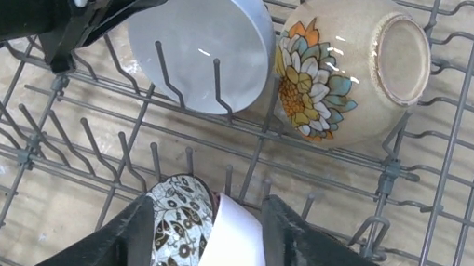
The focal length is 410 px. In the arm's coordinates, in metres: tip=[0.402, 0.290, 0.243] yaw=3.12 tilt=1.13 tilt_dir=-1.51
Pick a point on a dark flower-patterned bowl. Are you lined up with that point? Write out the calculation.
Dark flower-patterned bowl: pixel (181, 195)
Going straight down, the gripper lands at: (234, 222)
Offset right in the image ≈ -0.047 m
Offset up in the image ≈ 0.025 m
Image right, in the arm's axes = (cos(yaw), sin(yaw)) = (cos(3.12), sin(3.12)) = (-1.000, 0.022)
Image up, in the arm's axes = (-sin(yaw), cos(yaw)) = (-0.022, -1.000)
Move = offset right · image right + offset up · image up = -0.047 · (-1.000, 0.022) + 0.025 · (-0.022, -1.000) = (0.046, -0.026) m
Target = tip + move = (0.402, 0.290) + (0.046, -0.026) = (0.448, 0.264) m
Length of the move = √(0.046² + (-0.026)²) = 0.053 m
Lined up (within 0.02 m)? 0.053 ≥ 0.02, so no
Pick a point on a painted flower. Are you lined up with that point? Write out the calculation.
Painted flower: pixel (313, 88)
Going straight down, the gripper lands at: (234, 222)
Offset right in the image ≈ 0.051 m
Offset up in the image ≈ 0.086 m
Image right, in the arm's axes = (cos(yaw), sin(yaw)) = (cos(3.12), sin(3.12)) = (-1.000, 0.022)
Image up, in the arm's axes = (-sin(yaw), cos(yaw)) = (-0.022, -1.000)
Move = offset right · image right + offset up · image up = 0.051 · (-1.000, 0.022) + 0.086 · (-0.022, -1.000) = (-0.053, -0.085) m
Target = tip + move = (0.402, 0.290) + (-0.053, -0.085) = (0.349, 0.205) m
Length of the move = √((-0.053)² + (-0.085)²) = 0.100 m
Lined up (within 0.02 m)? 0.100 ≥ 0.02, so no
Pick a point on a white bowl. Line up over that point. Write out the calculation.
White bowl: pixel (211, 24)
Going straight down, the gripper lands at: (234, 222)
Offset right in the image ≈ -0.016 m
Offset up in the image ≈ 0.139 m
Image right, in the arm's axes = (cos(yaw), sin(yaw)) = (cos(3.12), sin(3.12)) = (-1.000, 0.022)
Image up, in the arm's axes = (-sin(yaw), cos(yaw)) = (-0.022, -1.000)
Move = offset right · image right + offset up · image up = -0.016 · (-1.000, 0.022) + 0.139 · (-0.022, -1.000) = (0.013, -0.139) m
Target = tip + move = (0.402, 0.290) + (0.013, -0.139) = (0.415, 0.151) m
Length of the move = √(0.013² + (-0.139)²) = 0.140 m
Lined up already (within 0.02 m)? 0.140 ≥ 0.02, so no
